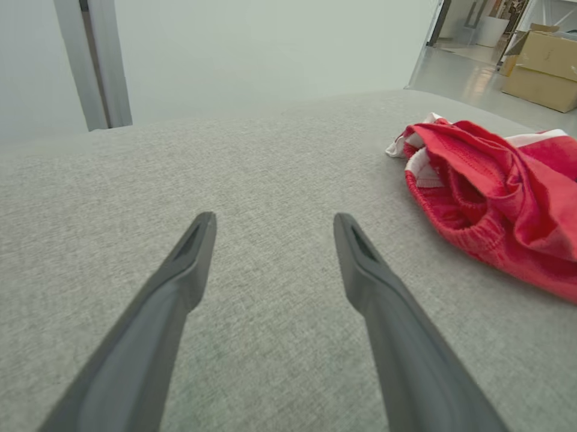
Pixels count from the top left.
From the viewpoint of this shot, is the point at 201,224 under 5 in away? yes
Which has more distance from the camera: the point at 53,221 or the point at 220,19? Of the point at 220,19 and the point at 53,221, the one farther from the camera is the point at 220,19.
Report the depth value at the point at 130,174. The point at 130,174 appears at a camera distance of 7.6 in.
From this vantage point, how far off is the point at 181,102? The point at 181,102 is at a depth of 22.2 in.
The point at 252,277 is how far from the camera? The point at 252,277 lies at roughly 5.6 in from the camera.
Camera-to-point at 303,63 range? Relative to the camera, the point at 303,63 sits at a depth of 27.6 in.
